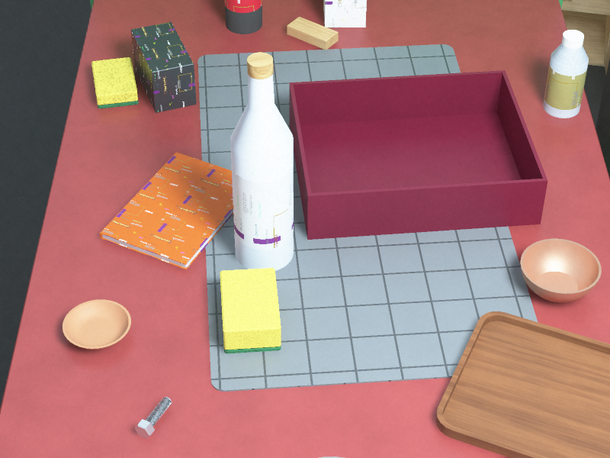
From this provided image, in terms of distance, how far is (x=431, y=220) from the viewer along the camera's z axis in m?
1.68

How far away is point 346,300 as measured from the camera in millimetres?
1597

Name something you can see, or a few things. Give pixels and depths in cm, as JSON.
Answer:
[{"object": "bowl", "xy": [560, 269], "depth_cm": 163.2}]

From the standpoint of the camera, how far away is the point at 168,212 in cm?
170.6

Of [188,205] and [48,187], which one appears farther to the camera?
[48,187]

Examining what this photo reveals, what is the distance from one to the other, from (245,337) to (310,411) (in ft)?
0.40

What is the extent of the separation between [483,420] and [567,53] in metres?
0.63

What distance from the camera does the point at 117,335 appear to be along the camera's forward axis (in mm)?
1547

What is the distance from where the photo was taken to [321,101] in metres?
1.84

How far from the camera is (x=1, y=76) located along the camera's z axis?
3.13 metres

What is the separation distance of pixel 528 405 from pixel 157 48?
0.79 m

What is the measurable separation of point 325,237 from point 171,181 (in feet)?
0.78

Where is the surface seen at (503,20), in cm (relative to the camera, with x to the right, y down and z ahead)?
(32.6, -34.2, 208.7)

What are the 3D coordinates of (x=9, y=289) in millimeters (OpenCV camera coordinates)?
(-598, 123, 2575)

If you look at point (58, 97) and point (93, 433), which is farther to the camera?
point (58, 97)

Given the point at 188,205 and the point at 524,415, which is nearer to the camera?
the point at 524,415

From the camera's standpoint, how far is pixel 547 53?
79.32 inches

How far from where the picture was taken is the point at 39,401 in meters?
1.47
